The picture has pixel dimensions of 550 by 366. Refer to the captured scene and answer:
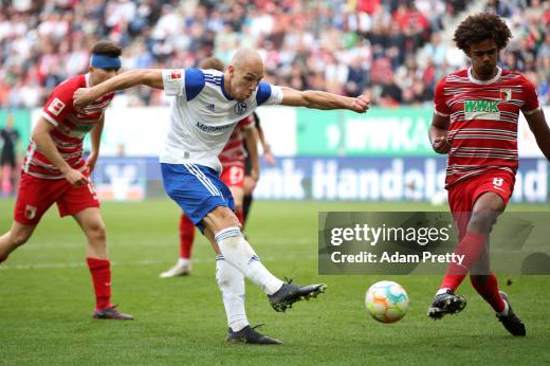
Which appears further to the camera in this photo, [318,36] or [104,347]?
[318,36]

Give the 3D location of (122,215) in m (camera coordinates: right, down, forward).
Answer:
(-3.32, 0.70, 43.42)

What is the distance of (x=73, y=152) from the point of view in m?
17.7

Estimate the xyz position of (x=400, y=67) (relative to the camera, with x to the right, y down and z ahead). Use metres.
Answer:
(3.14, -2.90, 50.10)

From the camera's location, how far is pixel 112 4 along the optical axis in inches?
2516

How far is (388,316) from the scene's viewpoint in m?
13.8

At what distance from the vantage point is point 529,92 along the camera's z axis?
1377cm

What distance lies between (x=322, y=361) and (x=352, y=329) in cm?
270

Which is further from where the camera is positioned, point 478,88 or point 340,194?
point 340,194

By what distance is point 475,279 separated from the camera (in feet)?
45.7

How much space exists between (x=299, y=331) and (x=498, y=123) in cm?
250

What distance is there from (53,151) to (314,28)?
39.0 metres

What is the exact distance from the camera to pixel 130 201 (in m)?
53.1

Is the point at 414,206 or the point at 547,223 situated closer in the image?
the point at 547,223

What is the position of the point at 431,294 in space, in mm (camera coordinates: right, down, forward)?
(1512, 1082, 19409)

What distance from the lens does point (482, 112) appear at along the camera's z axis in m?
13.9

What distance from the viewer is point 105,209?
1852 inches

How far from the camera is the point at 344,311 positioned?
17246 mm

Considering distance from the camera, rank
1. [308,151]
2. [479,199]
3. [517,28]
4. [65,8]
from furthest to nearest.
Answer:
[65,8] → [308,151] → [517,28] → [479,199]

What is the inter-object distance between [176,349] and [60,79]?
47307mm

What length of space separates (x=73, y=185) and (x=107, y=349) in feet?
10.1

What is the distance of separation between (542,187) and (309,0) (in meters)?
13.8

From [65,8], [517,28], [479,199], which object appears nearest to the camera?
[479,199]
